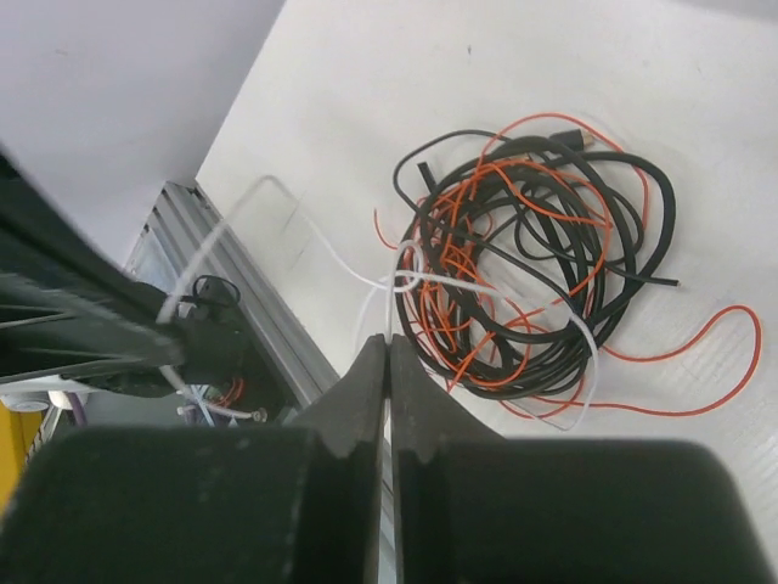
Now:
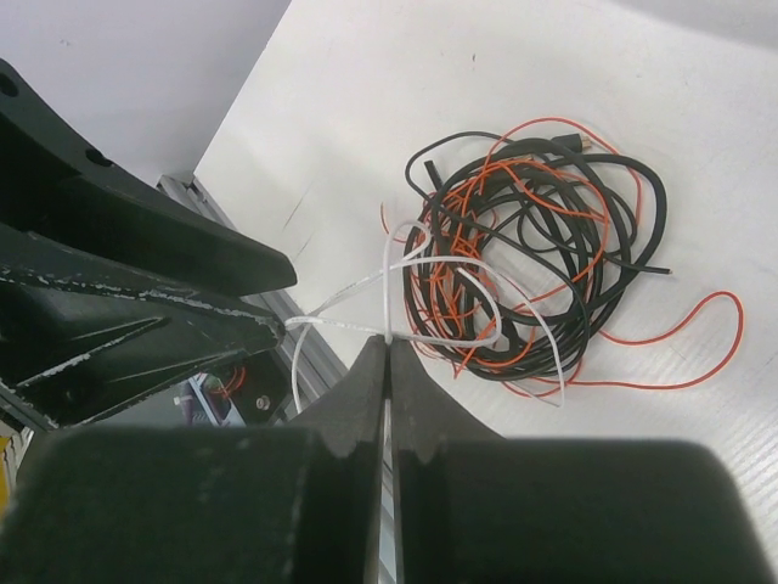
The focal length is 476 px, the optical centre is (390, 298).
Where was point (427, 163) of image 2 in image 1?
[420, 165]
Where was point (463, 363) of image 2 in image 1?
[456, 379]
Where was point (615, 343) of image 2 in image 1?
[620, 360]
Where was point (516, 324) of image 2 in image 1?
[509, 341]
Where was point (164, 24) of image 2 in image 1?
[159, 28]
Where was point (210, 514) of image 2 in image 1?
on the gripper
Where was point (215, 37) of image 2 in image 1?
[212, 38]
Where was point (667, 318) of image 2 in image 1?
[678, 333]
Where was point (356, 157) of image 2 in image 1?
[351, 159]
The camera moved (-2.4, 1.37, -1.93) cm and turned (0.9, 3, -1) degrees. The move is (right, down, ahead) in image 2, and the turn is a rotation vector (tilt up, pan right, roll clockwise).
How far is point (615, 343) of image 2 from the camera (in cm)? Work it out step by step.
Match in image 1: (620, 360)
Lens distortion: small
Without the rotation = (620, 360) rotated by (-0.9, -3, 1) degrees = (589, 370)
Disparity in y = 370 - 343 = 27 px
Pixels from centre = 370 - 298 = 72 px
Depth = (focal length * move down - pixels from centre * move ahead) / disparity = (476 * 1.37 - 72 * (-1.93)) / 27 = (652.12 - (-138.96)) / 27 = 791.08 / 27 = 29.3 cm
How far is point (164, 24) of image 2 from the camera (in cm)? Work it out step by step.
Match in image 1: (159, 28)
Lens distortion: small
Without the rotation = (159, 28) rotated by (-0.9, -3, 1) degrees = (134, 26)
Disparity in x = 134 - 164 = -30 px
Pixels from centre = 134 - 390 = -256 px
Depth = (focal length * move right - pixels from centre * move ahead) / disparity = (476 * (-2.4) - (-256) * (-1.93)) / (-30) = (-1142.4 - 494.08) / (-30) = -1636.48 / (-30) = 54.5 cm
